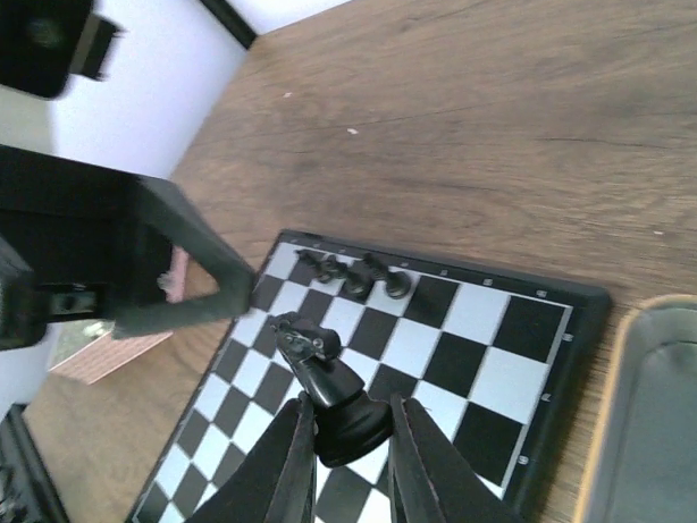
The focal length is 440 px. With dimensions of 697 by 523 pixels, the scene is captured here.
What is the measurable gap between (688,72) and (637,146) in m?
0.057

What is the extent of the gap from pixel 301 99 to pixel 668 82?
398 mm

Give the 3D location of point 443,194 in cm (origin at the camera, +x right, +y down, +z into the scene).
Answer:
(7.2, -5.1, 33.9)

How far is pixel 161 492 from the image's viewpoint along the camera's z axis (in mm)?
344

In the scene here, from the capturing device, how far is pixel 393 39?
49.7cm

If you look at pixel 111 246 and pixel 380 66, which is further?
pixel 380 66

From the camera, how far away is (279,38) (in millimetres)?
714

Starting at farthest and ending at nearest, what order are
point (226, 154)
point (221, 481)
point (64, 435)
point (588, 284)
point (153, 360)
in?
point (226, 154) > point (64, 435) > point (153, 360) > point (221, 481) > point (588, 284)

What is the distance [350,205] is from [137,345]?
286 millimetres

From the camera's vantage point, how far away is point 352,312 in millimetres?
314

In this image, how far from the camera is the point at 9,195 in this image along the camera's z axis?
0.143 metres

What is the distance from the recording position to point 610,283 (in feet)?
0.777

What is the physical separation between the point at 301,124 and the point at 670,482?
471mm

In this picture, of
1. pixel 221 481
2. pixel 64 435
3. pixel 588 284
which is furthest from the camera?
pixel 64 435

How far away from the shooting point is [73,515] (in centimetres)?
42.7

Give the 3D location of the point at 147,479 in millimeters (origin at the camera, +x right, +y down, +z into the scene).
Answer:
(-168, 182, 364)

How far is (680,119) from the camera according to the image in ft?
0.841

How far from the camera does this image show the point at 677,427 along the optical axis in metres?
0.189

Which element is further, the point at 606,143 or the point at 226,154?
the point at 226,154

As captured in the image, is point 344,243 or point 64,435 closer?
point 344,243

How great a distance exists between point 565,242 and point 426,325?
0.096m

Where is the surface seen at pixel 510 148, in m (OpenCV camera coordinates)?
(0.118, -0.083, 0.322)

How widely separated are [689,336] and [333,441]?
187 mm
